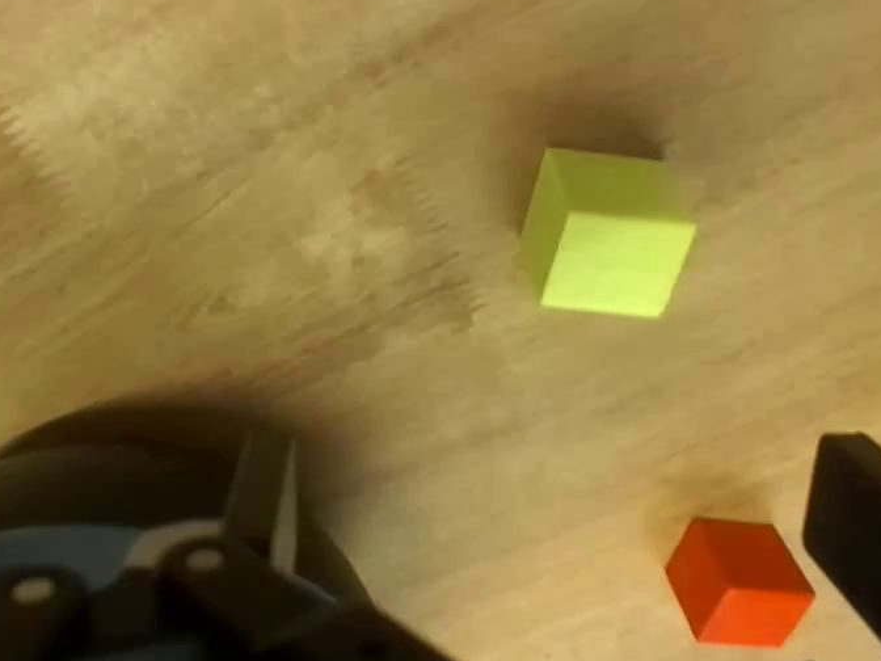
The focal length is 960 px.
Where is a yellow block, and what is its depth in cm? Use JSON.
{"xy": [606, 232], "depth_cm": 24.0}
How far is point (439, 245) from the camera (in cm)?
27.0
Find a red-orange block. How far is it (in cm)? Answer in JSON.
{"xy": [734, 573], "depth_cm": 32.0}
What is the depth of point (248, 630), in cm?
9.8
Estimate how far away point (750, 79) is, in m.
0.25
